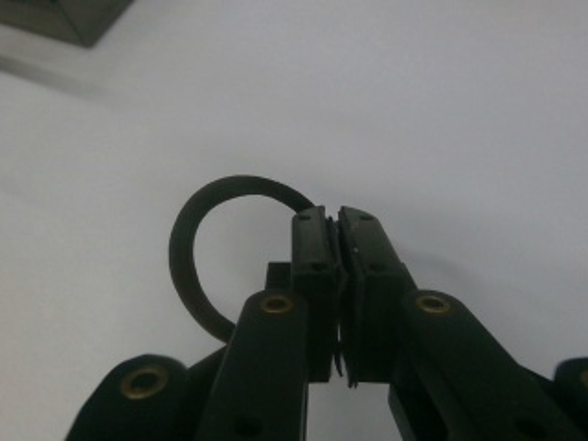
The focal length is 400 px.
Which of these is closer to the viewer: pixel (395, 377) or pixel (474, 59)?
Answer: pixel (395, 377)
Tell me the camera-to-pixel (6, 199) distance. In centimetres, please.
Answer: 20.8
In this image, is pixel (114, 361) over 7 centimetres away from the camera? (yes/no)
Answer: yes
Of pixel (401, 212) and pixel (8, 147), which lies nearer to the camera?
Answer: pixel (401, 212)
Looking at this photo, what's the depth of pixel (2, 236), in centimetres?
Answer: 19.9
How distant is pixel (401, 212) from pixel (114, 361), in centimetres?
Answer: 14.3
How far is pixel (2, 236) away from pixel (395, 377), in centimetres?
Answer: 20.6
